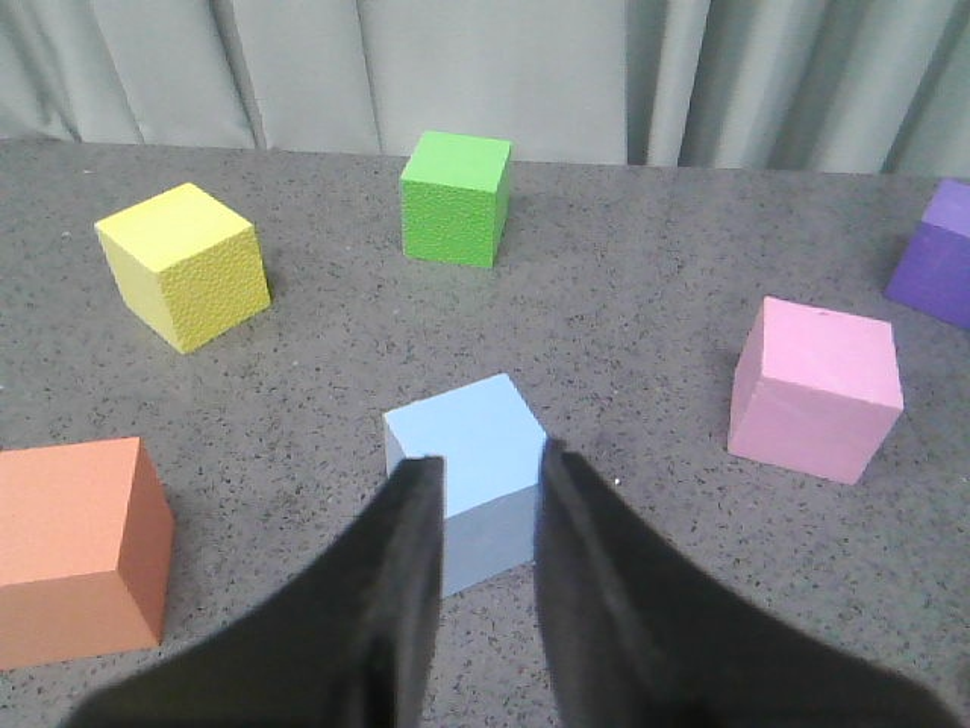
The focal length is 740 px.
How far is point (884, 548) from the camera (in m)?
0.35
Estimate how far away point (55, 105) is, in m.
0.58
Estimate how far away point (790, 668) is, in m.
0.06
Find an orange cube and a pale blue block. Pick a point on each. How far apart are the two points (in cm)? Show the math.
Orange cube: pixel (85, 516), depth ≈ 27.7 cm
Pale blue block: pixel (479, 425), depth ≈ 31.7 cm
Offset in the image plane ≈ 14.8 cm
Depth offset = 31.7 − 27.7 = 4.0 cm
Distance = √(offset in the image plane² + depth offset²) = √(14.8² + 4.0²) = 15.3 cm
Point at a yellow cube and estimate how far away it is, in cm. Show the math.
Position in the image: (184, 257)
Edge pixels: (159, 194), (218, 334)
Apparent size = √((218 − 159)² + (334 − 194)²) = 152 px
Actual size ≈ 8.6 cm
Depth = focal length × actual size / apparent size = 740 × 8.6 / 152 = 41.9 cm
